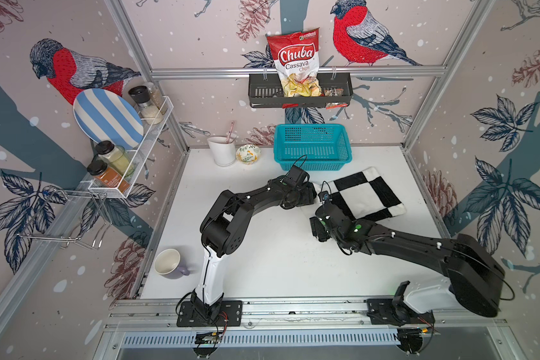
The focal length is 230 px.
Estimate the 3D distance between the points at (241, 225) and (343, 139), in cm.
77.1
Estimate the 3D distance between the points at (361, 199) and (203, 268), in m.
0.692
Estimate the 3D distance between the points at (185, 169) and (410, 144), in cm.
117.4
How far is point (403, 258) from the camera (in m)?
0.528
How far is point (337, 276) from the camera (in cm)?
83.0
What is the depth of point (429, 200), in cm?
108.1
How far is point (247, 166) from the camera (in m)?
1.121
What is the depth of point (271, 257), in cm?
87.0
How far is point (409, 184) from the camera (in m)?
1.084
